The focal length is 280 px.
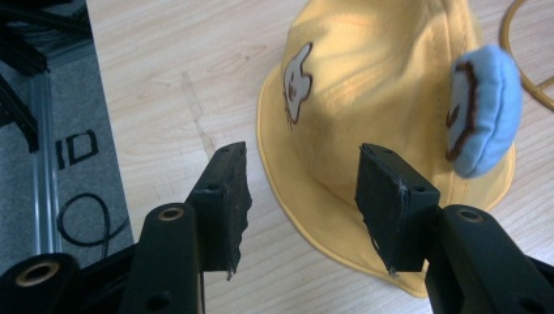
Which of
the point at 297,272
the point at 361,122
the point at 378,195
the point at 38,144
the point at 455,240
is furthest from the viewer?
the point at 38,144

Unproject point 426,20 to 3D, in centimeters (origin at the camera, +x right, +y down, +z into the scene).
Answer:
(6.1, -5.6, 11.5)

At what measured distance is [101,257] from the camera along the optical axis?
85.2cm

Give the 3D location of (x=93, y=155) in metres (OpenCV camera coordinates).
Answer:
(-0.636, -0.008, 0.976)

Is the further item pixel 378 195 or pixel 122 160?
pixel 122 160

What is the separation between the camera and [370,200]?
0.09 metres

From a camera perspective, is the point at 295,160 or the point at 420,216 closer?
the point at 420,216

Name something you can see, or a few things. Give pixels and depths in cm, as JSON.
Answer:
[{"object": "blue ear", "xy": [485, 118], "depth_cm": 8.3}]

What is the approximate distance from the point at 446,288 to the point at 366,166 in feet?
0.14

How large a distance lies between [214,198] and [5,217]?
1.24 metres

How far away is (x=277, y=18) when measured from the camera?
288mm

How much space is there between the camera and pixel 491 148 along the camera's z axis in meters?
0.09

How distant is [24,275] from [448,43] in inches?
5.60

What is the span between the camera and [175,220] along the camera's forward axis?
0.225 feet

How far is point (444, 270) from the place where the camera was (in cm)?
6.6

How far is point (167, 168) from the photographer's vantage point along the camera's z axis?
245mm

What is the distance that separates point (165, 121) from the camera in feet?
0.86

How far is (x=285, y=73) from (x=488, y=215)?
14.3 centimetres
